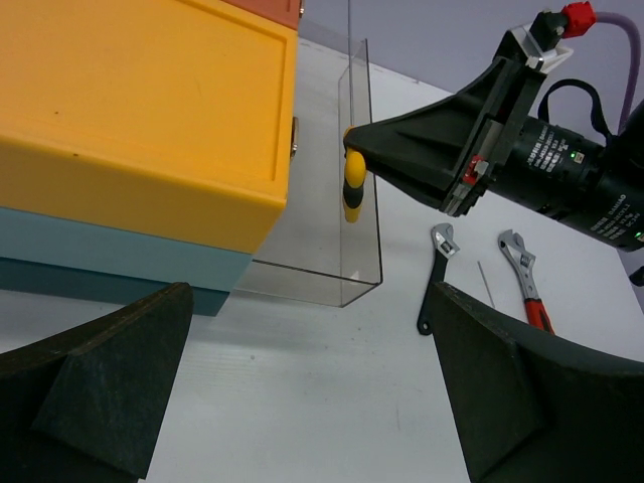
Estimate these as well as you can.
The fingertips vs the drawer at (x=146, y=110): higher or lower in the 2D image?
lower
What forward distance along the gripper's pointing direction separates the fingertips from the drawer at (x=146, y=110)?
10.9 cm
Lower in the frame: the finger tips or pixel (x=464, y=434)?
pixel (x=464, y=434)
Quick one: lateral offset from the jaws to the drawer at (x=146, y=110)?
9.1 cm left
